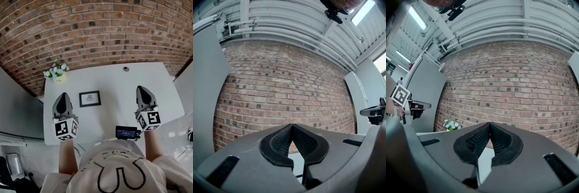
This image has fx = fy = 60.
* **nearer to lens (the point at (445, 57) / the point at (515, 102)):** The point at (515, 102).
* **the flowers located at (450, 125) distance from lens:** 49 cm.
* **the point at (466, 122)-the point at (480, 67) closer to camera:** The point at (466, 122).
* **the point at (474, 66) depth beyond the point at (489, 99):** 26 cm.
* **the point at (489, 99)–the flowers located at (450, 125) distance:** 46 cm.
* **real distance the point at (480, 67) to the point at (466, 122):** 75 cm.
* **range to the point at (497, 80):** 61 cm.
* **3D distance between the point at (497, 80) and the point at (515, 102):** 31 cm.
